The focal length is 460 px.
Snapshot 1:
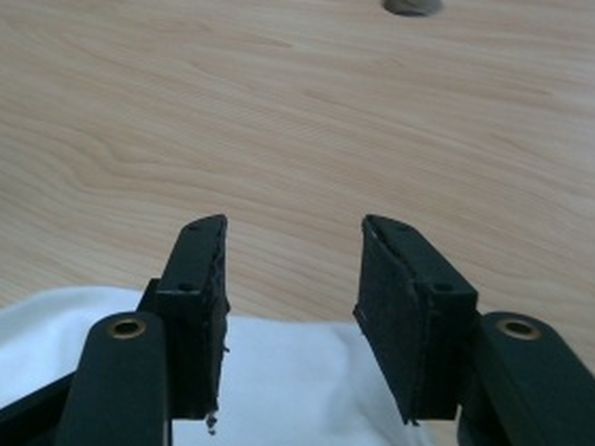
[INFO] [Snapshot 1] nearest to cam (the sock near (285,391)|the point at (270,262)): sock near (285,391)
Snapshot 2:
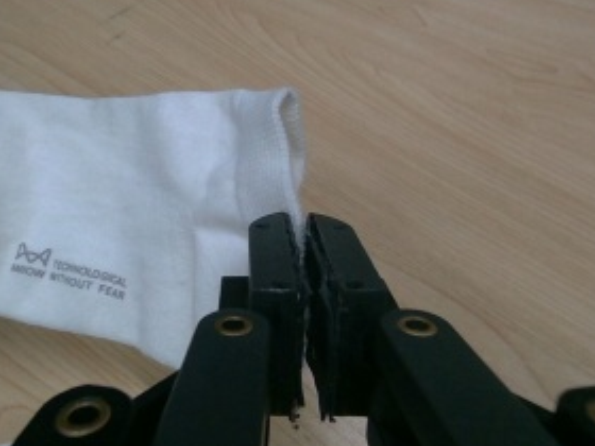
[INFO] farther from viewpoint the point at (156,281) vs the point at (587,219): point at (587,219)
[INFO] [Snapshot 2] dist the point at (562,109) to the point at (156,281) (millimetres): 210
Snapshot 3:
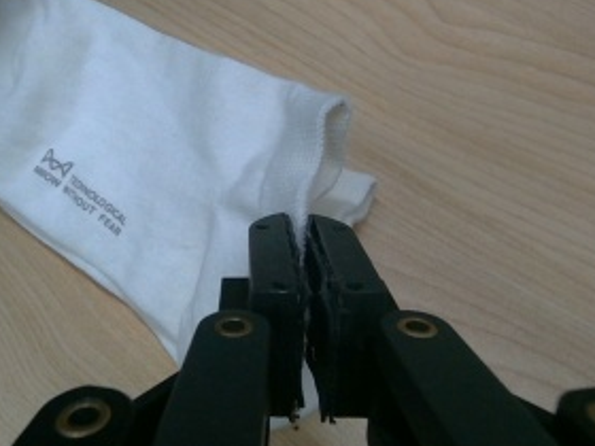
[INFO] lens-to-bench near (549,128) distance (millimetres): 175
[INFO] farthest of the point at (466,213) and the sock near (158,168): point at (466,213)
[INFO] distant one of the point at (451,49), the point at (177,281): point at (451,49)
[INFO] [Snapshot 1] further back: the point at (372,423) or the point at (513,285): point at (513,285)
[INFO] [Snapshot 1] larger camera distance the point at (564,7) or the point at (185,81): point at (564,7)
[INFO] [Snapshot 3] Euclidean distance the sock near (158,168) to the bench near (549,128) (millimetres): 140
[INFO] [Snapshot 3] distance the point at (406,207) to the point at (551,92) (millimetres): 75
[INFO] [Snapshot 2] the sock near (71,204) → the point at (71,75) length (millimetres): 147
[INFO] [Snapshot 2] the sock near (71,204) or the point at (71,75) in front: sock near (71,204)
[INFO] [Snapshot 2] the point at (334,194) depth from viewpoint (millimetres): 205
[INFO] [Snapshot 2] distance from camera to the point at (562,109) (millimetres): 232
